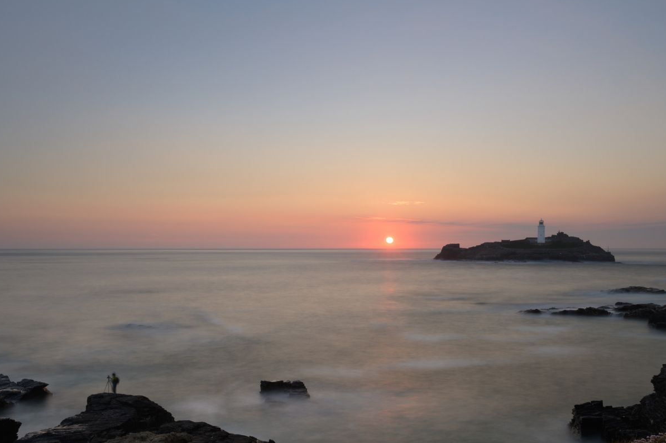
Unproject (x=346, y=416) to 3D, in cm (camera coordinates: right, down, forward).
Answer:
(62, 937, 2286)

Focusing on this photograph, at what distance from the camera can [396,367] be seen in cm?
3307

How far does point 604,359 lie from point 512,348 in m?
6.47

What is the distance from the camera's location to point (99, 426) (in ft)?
55.5

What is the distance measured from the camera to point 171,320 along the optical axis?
5349 cm

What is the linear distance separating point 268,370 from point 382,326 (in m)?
21.5

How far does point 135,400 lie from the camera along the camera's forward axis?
765 inches

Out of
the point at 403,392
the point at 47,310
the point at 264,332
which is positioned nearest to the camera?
the point at 403,392

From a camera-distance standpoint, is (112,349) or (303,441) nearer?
(303,441)

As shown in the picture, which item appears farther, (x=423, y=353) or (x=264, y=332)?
(x=264, y=332)

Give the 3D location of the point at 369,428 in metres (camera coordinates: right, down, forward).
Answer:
(1.58, 9.25, 21.24)

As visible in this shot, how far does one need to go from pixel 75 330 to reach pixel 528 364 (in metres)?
39.6

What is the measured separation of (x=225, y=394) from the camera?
2644 centimetres

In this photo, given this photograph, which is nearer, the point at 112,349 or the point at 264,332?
the point at 112,349

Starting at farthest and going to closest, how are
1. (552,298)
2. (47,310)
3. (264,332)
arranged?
(552,298) > (47,310) > (264,332)

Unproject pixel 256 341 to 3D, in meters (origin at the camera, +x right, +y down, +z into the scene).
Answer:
(-6.72, 10.63, 42.16)

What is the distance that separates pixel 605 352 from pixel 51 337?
4486 centimetres

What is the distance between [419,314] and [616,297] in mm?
35705

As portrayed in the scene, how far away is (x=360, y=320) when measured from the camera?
55889mm

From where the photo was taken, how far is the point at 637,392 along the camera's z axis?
2678 centimetres

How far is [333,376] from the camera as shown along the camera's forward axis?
101ft

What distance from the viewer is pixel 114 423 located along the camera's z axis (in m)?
17.3

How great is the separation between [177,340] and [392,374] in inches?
804
